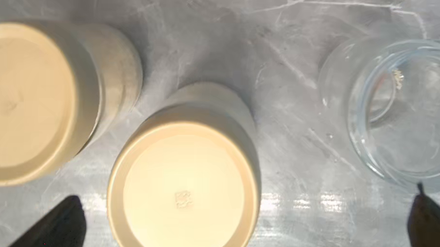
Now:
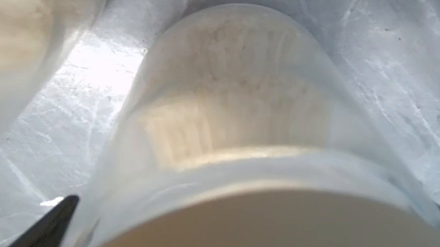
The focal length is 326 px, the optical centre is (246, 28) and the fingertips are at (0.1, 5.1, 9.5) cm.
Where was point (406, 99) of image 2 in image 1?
[304, 126]
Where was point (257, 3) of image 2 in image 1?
[210, 82]
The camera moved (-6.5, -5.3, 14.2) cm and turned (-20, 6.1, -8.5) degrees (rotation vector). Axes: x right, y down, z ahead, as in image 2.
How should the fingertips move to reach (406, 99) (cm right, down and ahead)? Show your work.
In image 1: (304, 126)
Lens distortion: small
Without the rotation = (304, 126) rotated by (20, -6.1, 8.5) degrees = (261, 14)
Disparity in x = 261 - 406 = -145 px
Pixels from centre = 261 - 246 = 15 px
Depth = (focal length * move right - pixels from centre * move ahead) / disparity = (326 * (-6.5) - 15 * 14.2) / (-145) = (-2119 - 213) / (-145) = -2332 / (-145) = 16.1 cm
Right of the camera ≈ 7.9 cm
Down from the camera ≈ 3.3 cm
Offset = (right, down, depth) - fingertips = (7.9, 3.3, 16.1) - (0.1, 5.1, 9.5) = (7.8, -1.8, 6.6) cm
Would closing now pinch that exact spot? no
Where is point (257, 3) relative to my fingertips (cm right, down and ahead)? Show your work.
In image 1: (210, 82)
Lens distortion: small
Without the rotation = (210, 82) rotated by (20, -6.1, 8.5) degrees = (175, -42)
Disparity in x = 175 - 257 = -82 px
Pixels from centre = 175 - 246 = -71 px
Depth = (focal length * move right - pixels from centre * move ahead) / disparity = (326 * (-6.5) - (-71) * 14.2) / (-82) = (-2119 - (-1008.2)) / (-82) = -1110.8 / (-82) = 13.5 cm
Right of the camera = (x - centre x) * depth / focal length = (257 - 246) * 13.5 / 326 = 0.5 cm
Down from the camera = (y - centre y) * depth / focal length = (3 - 28) * 13.5 / 326 = -1.0 cm
Offset = (right, down, depth) - fingertips = (0.5, -1.0, 13.5) - (0.1, 5.1, 9.5) = (0.4, -6.1, 4.0) cm
Would closing now pinch that exact spot? no
